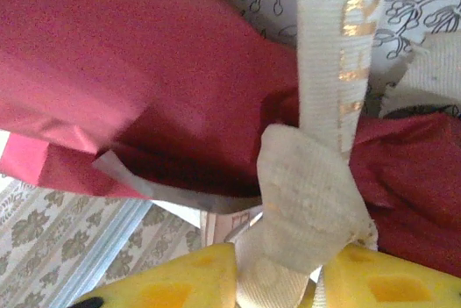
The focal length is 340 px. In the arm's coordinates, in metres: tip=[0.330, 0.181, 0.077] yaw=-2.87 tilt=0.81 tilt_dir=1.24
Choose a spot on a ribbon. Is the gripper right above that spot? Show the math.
Ribbon: at (304, 185)
Spot straight below the gripper: (371, 88)
Error right in the image: about -0.002 m
Error up in the image: about 0.024 m (as if seen from straight overhead; perspective puts the point's pixel below the landing spot)
Image right, in the arm's axes = (cos(yaw), sin(yaw)) = (cos(-2.87), sin(-2.87)) = (-0.963, -0.268)
Image up, in the arm's axes = (-sin(yaw), cos(yaw)) = (0.268, -0.963)
Move = error right * image right + error up * image up = -0.002 * (-0.963, -0.268) + 0.024 * (0.268, -0.963) = (0.008, -0.023) m
Goal = tip + move = (0.330, 0.181) + (0.008, -0.023) = (0.338, 0.158) m
Length of the move = sqrt(0.008^2 + (-0.023)^2) = 0.024 m
Lined up (within 0.02 m)? 0.024 >= 0.02, so no
